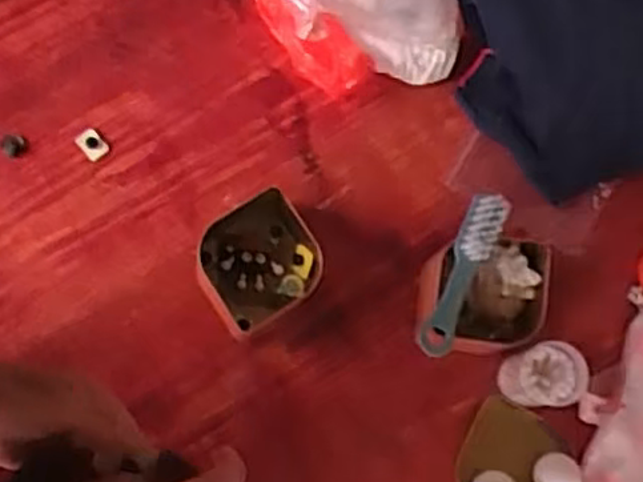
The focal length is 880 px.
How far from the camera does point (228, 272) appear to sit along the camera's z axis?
786 mm

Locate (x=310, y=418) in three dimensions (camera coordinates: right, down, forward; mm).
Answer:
(-9, 157, 771)

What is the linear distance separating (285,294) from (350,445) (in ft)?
0.474

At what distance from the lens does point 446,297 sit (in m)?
0.755

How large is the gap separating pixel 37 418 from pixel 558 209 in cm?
55.4

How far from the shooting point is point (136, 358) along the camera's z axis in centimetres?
76.4

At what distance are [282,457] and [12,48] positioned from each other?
1.479ft

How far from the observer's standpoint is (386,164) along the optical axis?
0.842 metres

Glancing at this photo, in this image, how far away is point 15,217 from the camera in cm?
77.4

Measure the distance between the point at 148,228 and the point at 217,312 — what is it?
0.326 feet

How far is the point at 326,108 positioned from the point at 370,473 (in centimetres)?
34.0

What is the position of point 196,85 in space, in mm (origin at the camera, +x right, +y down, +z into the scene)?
(-119, -148, 833)

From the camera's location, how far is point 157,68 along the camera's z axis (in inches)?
32.58

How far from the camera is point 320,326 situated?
0.795m

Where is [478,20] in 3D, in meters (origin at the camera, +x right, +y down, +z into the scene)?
(0.146, -0.206, 0.843)

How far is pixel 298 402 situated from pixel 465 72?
35.5 cm

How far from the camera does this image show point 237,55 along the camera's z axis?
84.3 centimetres

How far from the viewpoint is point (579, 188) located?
0.844 metres
